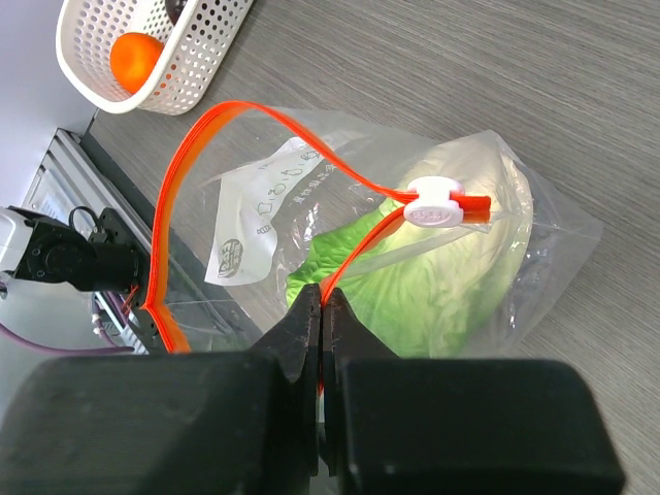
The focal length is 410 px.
Operator: How far is the white slider at pixel [433, 202] from me, looking through this camera, in meters?
Robot: roughly 0.131 m
Operator: what depth is the spot at [1, 121] at
Measure in meters.
Robot: roughly 0.599 m
Operator: Please tell me the depth of the spot at [609, 241] as seen from the camera. Measure in meters.
Robot: roughly 0.287 m
Operator: What distance is the lettuce at pixel [433, 279] from the camera at, in meters?
Robot: roughly 0.237 m
Operator: How much farther from the viewer is the spot at [72, 249] than the spot at [404, 122], in meters?
Robot: roughly 0.064 m
